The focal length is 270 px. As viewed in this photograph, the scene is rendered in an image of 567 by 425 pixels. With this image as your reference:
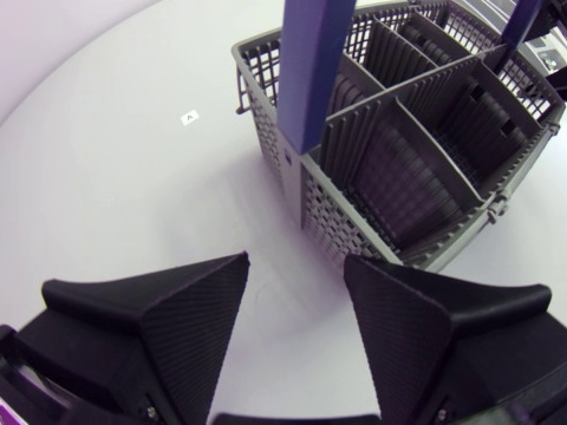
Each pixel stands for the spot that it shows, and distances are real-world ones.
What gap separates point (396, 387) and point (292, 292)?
141mm

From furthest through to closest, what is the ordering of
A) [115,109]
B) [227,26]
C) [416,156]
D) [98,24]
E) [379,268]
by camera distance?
[98,24] > [227,26] > [115,109] > [416,156] > [379,268]

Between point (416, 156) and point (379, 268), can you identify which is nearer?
point (379, 268)

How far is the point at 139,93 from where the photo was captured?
0.28m

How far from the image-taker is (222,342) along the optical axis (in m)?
0.09

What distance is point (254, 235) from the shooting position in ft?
0.70

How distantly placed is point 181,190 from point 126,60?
0.863 ft

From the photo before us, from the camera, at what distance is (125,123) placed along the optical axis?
10.36 inches

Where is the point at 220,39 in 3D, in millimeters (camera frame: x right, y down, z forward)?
(-90, -232, 302)

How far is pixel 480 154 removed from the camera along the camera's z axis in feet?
0.66

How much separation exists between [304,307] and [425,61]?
0.690 feet

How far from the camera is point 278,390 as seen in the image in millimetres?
174

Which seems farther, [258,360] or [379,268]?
[258,360]

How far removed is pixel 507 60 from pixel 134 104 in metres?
0.42

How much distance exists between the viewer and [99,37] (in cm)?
35.1

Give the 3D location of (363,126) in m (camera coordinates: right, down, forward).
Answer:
(0.049, -0.052, 0.153)

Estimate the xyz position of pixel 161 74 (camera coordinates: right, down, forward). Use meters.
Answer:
(-0.160, -0.173, 0.286)

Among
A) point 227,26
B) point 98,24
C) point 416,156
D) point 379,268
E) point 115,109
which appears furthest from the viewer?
point 98,24

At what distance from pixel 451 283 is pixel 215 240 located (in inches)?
7.32

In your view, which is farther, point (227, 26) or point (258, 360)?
point (227, 26)

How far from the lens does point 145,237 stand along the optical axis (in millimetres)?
218

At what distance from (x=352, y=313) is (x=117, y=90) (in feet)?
1.24

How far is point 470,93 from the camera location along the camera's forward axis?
179mm
